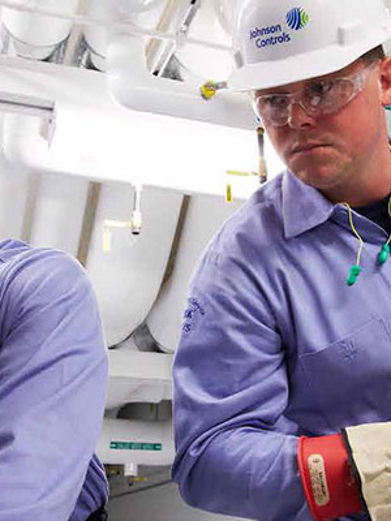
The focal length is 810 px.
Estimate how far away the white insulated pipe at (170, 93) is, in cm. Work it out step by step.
Endpoints: (108, 47), (255, 129)
Real span ≈ 41.6 cm
Span in pixels = sqrt((255 - 108)^2 + (129 - 47)^2) = 168 px
Depth = focal length * real span / span in pixels = 810 * 41.6 / 168 = 200.6 cm
